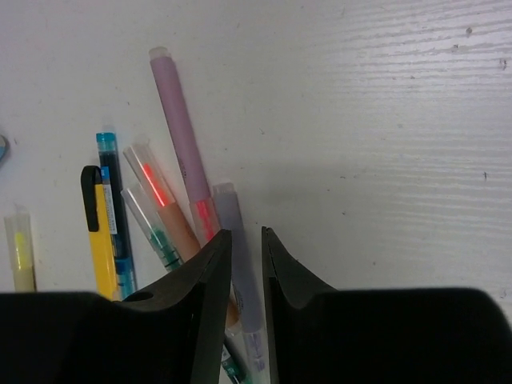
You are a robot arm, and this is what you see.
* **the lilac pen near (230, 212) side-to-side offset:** 0.9 centimetres to the left
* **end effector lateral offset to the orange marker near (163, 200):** 4.7 centimetres to the left
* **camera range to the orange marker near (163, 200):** 17.7 centimetres
